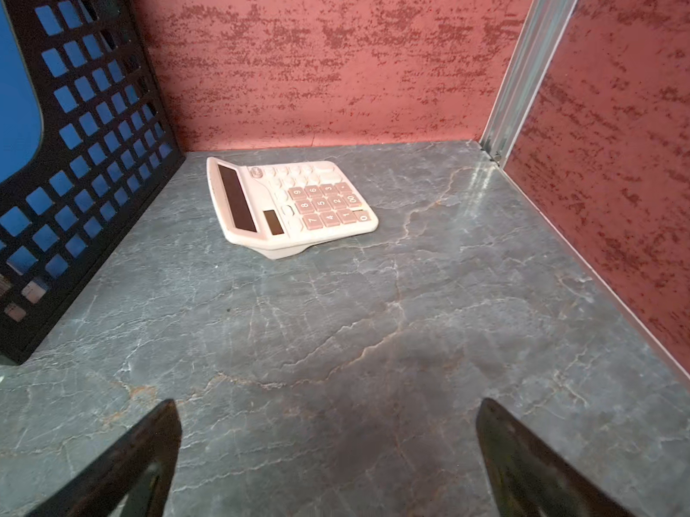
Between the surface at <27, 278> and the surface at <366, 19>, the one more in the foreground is the surface at <27, 278>.
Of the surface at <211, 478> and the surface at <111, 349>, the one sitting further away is the surface at <111, 349>.
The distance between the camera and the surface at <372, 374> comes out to 198 millimetres.
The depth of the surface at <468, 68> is 389 millimetres.
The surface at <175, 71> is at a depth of 332 millimetres.
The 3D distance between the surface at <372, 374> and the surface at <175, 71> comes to 382 millimetres.
